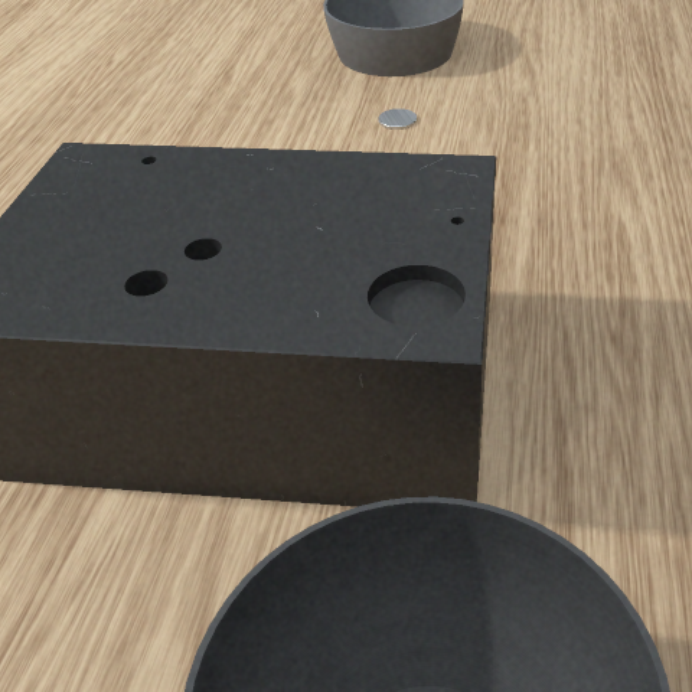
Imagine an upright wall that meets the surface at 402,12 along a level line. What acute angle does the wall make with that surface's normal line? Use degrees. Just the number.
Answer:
75
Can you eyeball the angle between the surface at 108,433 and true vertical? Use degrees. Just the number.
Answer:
0
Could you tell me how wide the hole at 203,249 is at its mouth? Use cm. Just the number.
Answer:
1.1
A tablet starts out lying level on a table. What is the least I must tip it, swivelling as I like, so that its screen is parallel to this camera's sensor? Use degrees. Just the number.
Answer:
48
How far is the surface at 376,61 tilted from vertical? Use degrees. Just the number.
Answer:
15
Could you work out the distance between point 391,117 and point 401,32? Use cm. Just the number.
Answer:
5.6
